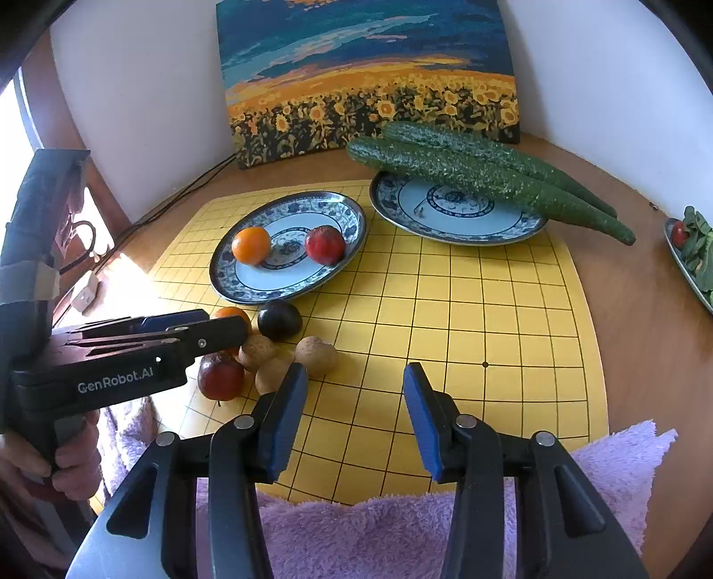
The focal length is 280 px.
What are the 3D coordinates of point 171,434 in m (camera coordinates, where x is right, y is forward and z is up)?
(-0.058, 0.063, -0.042)

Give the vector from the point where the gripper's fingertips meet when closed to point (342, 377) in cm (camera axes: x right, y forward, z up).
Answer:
(-1.0, 2.8, -1.0)

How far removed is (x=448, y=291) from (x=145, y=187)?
615mm

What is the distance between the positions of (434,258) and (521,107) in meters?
0.41

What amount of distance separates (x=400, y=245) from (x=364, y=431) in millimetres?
145

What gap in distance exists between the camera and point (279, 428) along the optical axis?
7.5 cm

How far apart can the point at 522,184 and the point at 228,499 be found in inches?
9.67

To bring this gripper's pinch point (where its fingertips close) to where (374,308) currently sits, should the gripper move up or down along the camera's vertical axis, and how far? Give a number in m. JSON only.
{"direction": "up", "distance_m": 0.030}

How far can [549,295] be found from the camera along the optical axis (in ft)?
0.54

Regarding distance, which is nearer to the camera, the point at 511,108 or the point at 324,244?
the point at 324,244

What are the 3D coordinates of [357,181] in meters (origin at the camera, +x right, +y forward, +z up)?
(0.000, 0.300, 0.137)

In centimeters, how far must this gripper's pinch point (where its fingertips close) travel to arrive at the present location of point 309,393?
4.4

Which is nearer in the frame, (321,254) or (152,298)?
(321,254)

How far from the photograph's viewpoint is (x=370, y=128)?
1.200 ft

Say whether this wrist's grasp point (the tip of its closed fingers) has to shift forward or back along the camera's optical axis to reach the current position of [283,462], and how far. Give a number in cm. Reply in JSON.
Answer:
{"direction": "back", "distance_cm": 5.9}

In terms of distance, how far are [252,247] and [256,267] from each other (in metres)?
0.02

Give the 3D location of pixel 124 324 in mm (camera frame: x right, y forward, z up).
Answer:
(-156, 134, -17)

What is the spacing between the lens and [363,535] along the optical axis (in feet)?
0.29

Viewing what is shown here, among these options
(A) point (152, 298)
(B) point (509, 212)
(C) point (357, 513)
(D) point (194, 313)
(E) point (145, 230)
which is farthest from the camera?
(E) point (145, 230)

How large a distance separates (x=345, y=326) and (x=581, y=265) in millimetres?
203

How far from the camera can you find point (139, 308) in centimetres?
23.9

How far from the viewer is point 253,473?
0.06 meters

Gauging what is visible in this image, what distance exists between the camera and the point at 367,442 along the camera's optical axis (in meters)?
0.13

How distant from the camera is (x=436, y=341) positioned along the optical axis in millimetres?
161

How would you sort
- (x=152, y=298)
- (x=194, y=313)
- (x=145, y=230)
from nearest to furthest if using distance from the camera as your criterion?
(x=194, y=313), (x=152, y=298), (x=145, y=230)

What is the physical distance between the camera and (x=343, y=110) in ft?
1.16

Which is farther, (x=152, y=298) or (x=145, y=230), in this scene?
(x=145, y=230)
